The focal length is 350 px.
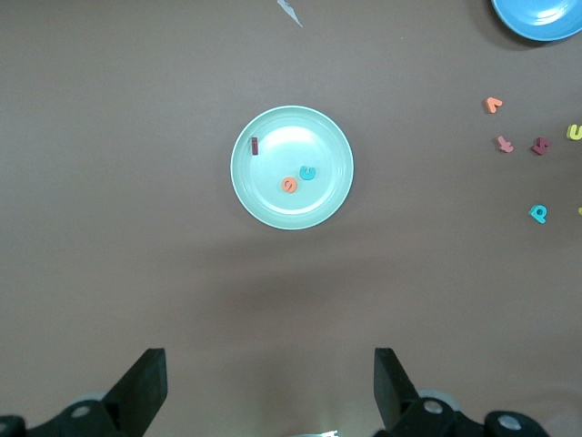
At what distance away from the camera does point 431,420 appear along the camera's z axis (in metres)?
0.098

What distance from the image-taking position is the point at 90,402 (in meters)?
0.108

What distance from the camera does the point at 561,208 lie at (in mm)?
618

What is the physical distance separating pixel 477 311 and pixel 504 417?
629mm

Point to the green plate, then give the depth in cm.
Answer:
(272,196), 59.1 cm

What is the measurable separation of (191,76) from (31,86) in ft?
0.832

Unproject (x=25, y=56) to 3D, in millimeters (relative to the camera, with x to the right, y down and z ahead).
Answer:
(-420, -258, 546)

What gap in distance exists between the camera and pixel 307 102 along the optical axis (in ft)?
1.877

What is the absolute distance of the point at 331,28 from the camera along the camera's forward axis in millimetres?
552

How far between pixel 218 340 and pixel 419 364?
0.380 meters

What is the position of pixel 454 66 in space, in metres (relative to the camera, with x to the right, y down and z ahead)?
(0.261, -0.253, 0.568)

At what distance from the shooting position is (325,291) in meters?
0.632

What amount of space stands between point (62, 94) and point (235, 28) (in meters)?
0.295

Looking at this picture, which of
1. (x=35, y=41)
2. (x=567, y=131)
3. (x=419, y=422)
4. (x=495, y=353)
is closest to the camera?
(x=419, y=422)

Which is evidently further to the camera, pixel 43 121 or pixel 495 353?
pixel 495 353

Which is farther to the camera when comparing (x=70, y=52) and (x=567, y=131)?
(x=567, y=131)

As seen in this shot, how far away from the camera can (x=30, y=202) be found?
0.588 m

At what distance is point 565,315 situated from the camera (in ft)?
2.150
